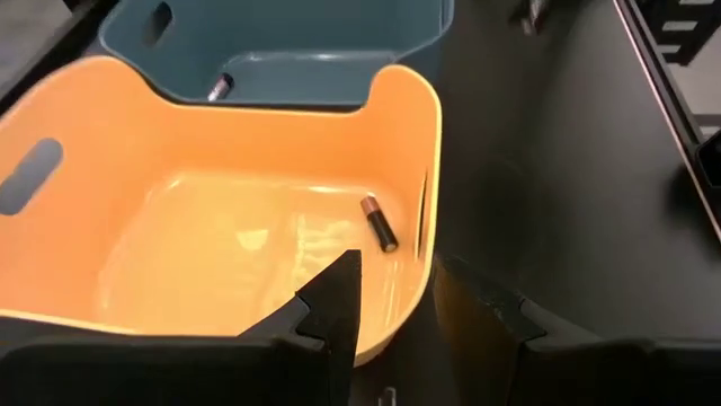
depth to pixel column 397, row 341:
10.2 inches
which farther pixel column 157, row 47 or pixel column 128, row 262:
pixel column 157, row 47
pixel column 133, row 176 vs pixel column 53, row 249 nearer:
pixel column 53, row 249
